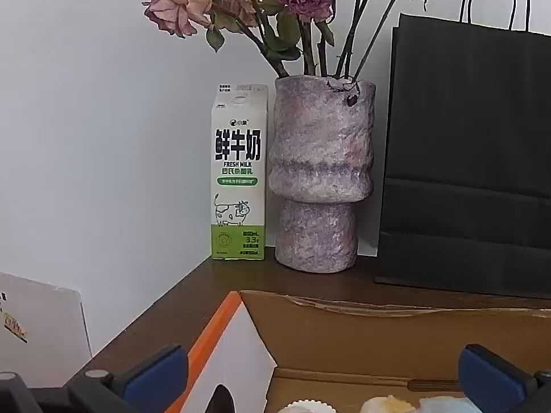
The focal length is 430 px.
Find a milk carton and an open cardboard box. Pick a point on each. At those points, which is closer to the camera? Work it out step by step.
Milk carton: pixel (239, 172), depth ≈ 53.0 cm
Open cardboard box: pixel (441, 334), depth ≈ 30.0 cm
Compare the depths: 30.0 < 53.0
Answer: open cardboard box
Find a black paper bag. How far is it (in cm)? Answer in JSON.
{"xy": [487, 163], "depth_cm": 46.6}
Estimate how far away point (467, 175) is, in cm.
47.4
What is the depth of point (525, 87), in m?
0.436
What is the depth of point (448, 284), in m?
0.506
